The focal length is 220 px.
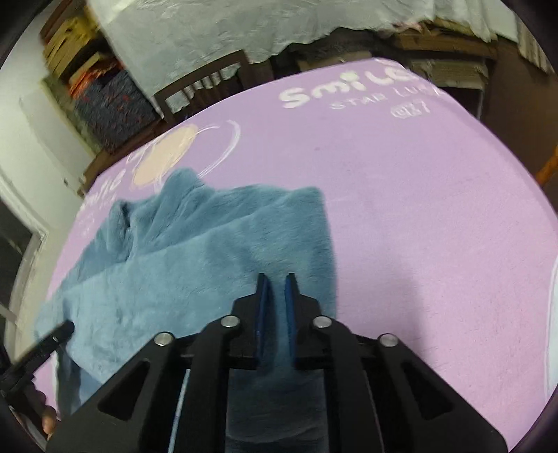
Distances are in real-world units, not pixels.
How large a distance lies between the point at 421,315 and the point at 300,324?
0.253 feet

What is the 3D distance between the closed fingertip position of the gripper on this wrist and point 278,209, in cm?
5.0

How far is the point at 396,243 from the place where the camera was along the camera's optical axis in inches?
4.97

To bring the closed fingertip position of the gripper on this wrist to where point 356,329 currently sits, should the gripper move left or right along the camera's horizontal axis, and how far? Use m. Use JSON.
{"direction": "right", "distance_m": 0.044}

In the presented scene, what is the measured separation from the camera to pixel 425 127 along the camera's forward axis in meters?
0.18

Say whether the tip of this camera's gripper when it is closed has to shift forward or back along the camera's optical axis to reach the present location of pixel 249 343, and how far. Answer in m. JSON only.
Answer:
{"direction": "back", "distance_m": 0.060}

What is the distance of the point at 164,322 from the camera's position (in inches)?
4.77

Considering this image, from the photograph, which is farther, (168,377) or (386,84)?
(386,84)

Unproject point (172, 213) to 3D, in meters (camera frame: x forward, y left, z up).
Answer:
(0.188, 0.099, 0.015)

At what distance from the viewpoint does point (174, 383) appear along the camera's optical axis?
0.05 meters

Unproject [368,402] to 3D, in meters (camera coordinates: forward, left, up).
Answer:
(0.039, -0.024, -0.046)

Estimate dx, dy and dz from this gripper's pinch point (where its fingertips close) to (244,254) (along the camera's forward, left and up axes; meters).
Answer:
(0.002, 0.021, 0.021)

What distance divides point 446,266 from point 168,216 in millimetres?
230

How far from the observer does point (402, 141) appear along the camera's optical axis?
0.18 meters

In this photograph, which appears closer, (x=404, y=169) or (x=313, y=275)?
(x=313, y=275)

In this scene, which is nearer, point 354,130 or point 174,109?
point 354,130

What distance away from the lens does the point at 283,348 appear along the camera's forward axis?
0.316 ft

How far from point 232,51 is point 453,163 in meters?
0.89

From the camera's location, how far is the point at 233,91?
0.75m

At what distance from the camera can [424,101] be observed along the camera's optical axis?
20.3 cm

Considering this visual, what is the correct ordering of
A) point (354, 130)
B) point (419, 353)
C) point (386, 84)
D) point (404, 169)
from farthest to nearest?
1. point (386, 84)
2. point (354, 130)
3. point (404, 169)
4. point (419, 353)

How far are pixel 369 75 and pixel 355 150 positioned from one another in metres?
0.22

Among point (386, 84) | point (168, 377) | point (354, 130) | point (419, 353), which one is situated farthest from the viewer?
point (386, 84)

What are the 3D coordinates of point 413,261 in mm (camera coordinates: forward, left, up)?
(115, -86, -21)

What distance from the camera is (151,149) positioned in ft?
1.27

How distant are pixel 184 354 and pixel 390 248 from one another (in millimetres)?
129

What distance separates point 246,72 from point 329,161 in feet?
2.07
